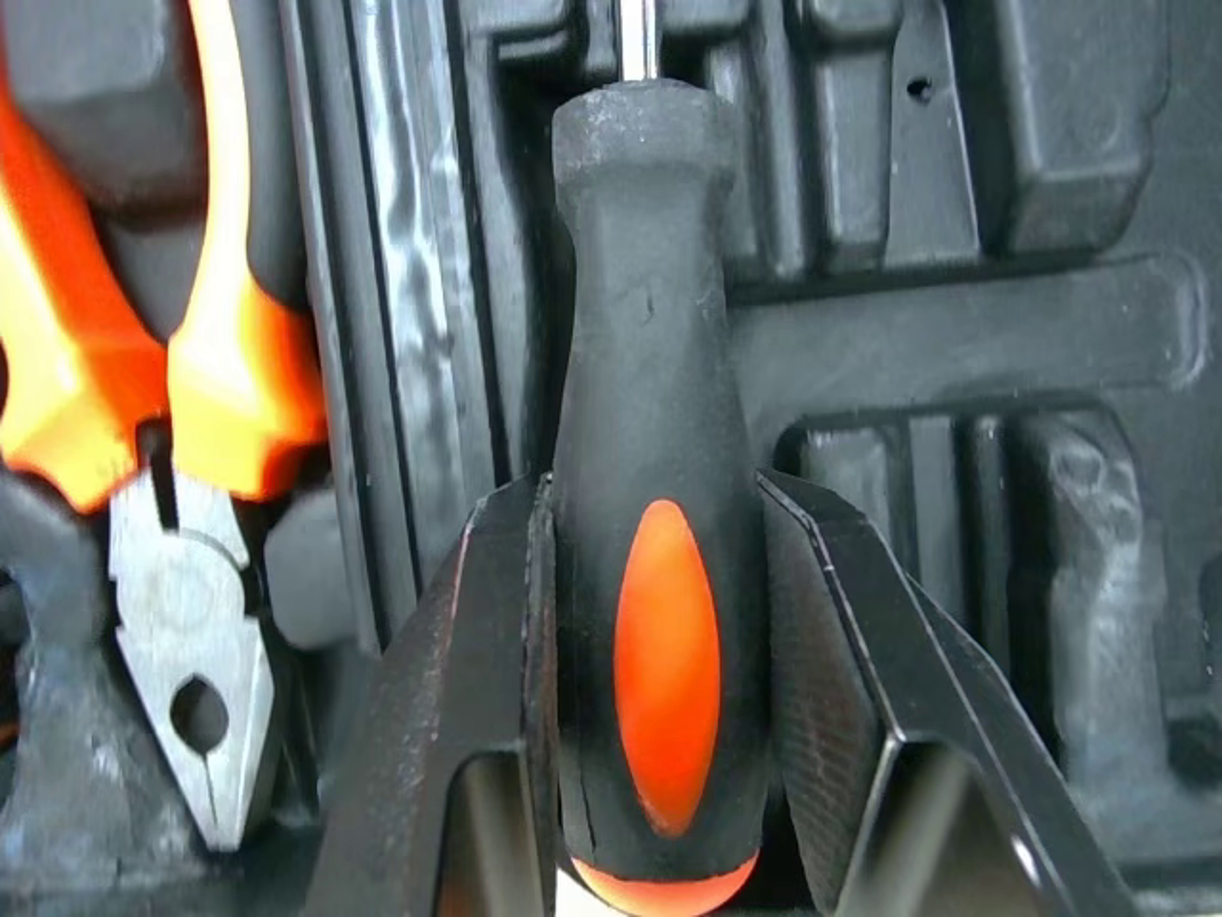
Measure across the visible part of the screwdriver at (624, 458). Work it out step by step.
Physical span ≈ 2.2 cm
Edge pixels: (553, 460), (746, 456)
Apparent span = √((746 − 553)² + (460 − 456)²) = 193 px
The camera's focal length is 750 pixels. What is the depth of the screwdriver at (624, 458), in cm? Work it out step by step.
Distance from the camera = focal length × physical span / apparent span = 750 × 2.2 / 193 = 8.5 cm
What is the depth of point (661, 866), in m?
0.079
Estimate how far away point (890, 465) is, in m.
0.114
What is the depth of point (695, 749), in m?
0.080
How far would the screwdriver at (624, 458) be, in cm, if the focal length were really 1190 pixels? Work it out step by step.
Distance from the camera = focal length × physical span / apparent span = 1190 × 2.2 / 193 = 13.6 cm
